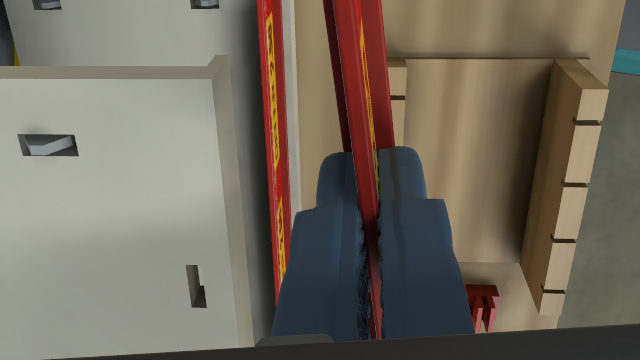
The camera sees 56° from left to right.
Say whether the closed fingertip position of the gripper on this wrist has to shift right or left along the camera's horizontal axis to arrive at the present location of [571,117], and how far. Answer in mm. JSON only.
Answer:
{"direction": "right", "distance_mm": 169}

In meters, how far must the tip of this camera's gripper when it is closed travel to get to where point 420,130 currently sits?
0.365

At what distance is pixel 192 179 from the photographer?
0.177m

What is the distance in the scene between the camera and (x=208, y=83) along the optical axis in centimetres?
16.3

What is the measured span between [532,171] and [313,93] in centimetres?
20.5

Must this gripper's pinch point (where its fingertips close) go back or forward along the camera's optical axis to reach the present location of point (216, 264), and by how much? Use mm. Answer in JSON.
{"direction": "forward", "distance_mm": 27}

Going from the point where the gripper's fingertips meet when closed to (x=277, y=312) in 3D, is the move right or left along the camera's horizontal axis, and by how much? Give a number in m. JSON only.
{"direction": "left", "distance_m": 0.022}

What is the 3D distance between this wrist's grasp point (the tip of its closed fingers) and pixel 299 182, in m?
0.258

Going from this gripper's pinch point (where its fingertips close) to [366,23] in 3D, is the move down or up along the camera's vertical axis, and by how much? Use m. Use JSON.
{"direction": "up", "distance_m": 0.039}

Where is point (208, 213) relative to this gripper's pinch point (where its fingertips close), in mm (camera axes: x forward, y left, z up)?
(19, 48, -10)

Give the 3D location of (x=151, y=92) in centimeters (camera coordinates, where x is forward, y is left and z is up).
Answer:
(16.5, 4.6, 2.4)

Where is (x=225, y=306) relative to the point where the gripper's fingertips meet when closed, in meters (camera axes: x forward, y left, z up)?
(0.035, 0.046, -0.041)

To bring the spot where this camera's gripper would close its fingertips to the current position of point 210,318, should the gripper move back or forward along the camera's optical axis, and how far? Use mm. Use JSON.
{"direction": "forward", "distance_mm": 38}

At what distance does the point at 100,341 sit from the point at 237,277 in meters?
0.054

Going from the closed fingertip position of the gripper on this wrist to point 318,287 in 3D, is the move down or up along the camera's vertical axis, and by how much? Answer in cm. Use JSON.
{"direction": "down", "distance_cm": 1.9}

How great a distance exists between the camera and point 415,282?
0.105m

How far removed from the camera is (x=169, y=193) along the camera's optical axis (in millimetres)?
179

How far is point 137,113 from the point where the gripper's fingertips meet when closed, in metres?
0.068

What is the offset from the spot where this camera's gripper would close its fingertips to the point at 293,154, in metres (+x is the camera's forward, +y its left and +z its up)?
(0.230, 0.032, 0.017)

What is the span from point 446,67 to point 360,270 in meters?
0.397
